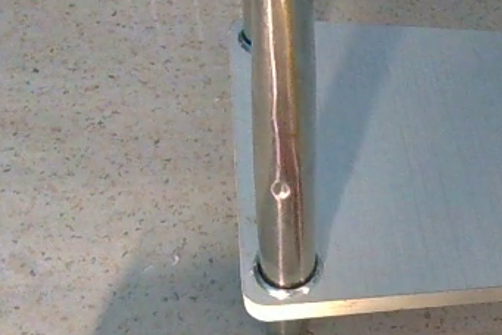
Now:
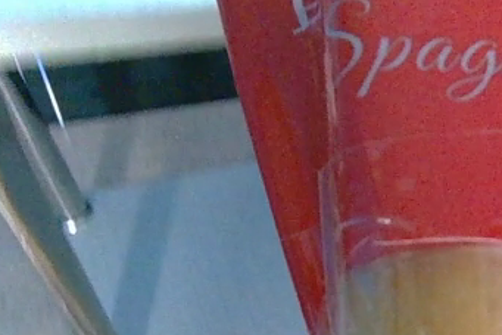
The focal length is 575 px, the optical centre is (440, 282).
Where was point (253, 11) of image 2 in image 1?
moved
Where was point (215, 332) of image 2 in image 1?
[433, 233]
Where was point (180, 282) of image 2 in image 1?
[392, 155]
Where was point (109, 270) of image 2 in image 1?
hidden
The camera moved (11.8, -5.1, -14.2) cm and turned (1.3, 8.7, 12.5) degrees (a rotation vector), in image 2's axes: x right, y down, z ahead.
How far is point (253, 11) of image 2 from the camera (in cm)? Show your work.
Same point in image 1: it moved, so can't triangulate
Estimated depth ≈ 7.2 cm
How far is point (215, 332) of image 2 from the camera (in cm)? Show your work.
Same point in image 1: (433, 233)
Lens distortion: small
With the camera's turn undone = (433, 233) rotated by (-1.3, -8.7, -12.5) degrees = (336, 258)
Parallax in x = 336 - 215 = 121 px
Pixels from centre = 336 - 440 = -104 px
Depth = (focal length · move right - pixels from centre · move ahead) / parallax = (575 · 11.8 - (-104) · (-14.2)) / 121 = (6785 - 1476.8) / 121 = 5308.2 / 121 = 43.9 cm
